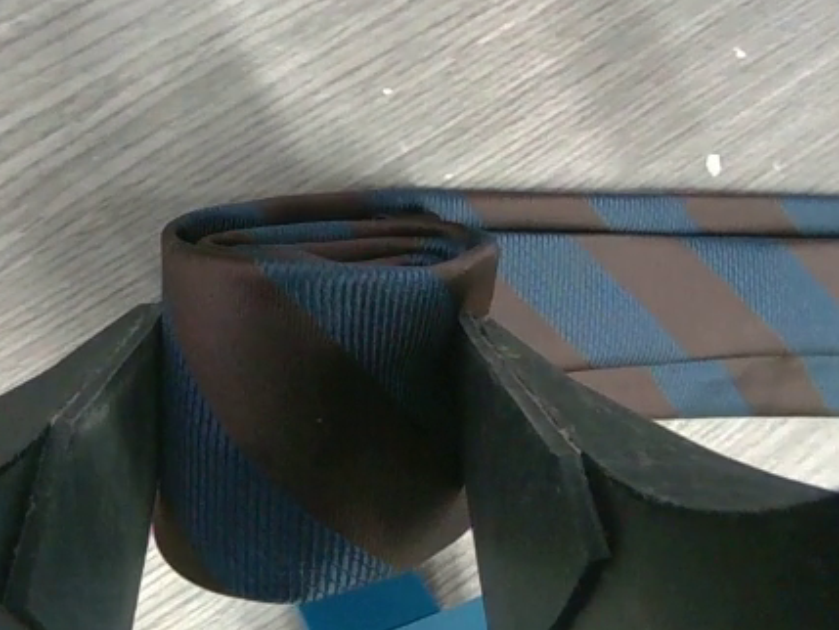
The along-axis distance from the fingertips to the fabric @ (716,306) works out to 4.9 cm.
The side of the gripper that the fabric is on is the right.
